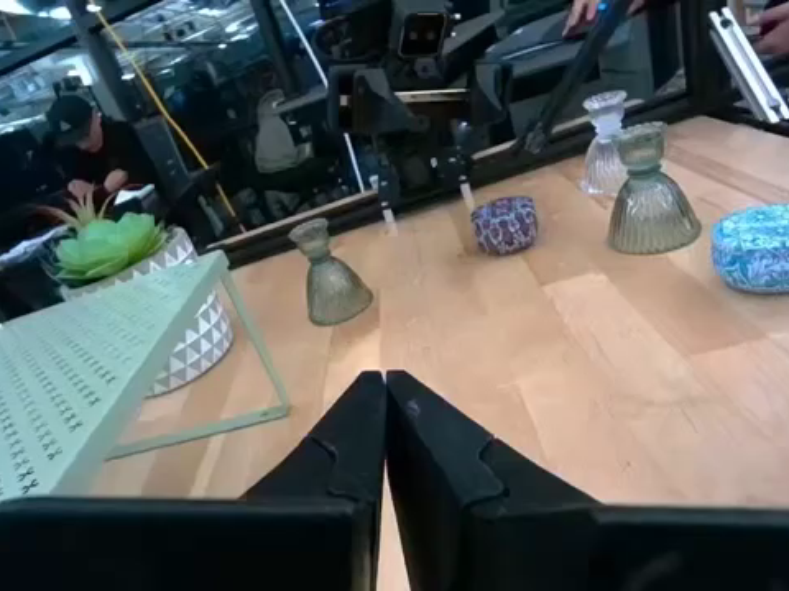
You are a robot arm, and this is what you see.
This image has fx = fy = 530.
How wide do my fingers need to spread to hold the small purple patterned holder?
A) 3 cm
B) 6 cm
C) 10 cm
B
